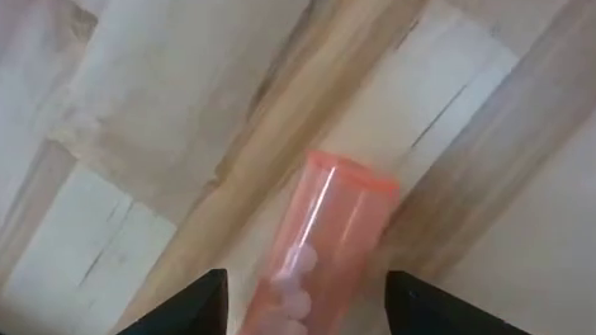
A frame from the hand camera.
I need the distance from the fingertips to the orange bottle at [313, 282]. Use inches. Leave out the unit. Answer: 0.2
